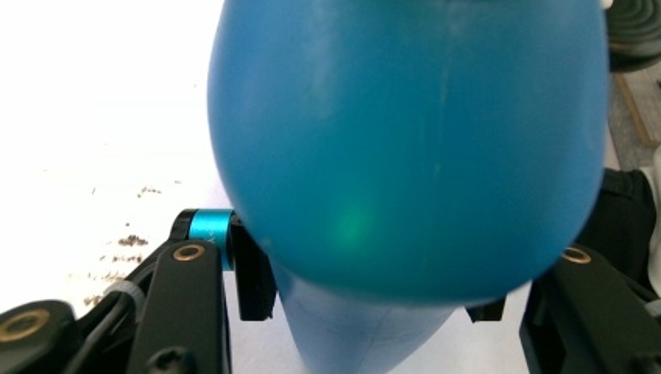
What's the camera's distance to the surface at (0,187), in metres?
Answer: roughly 0.213 metres
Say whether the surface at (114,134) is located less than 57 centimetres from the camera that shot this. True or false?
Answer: true
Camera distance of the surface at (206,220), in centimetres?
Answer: roughly 9.1 centimetres
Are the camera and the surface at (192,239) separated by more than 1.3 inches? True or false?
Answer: true
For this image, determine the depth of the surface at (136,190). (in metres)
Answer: roughly 0.215 metres
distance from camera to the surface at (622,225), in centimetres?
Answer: roughly 31.5 centimetres
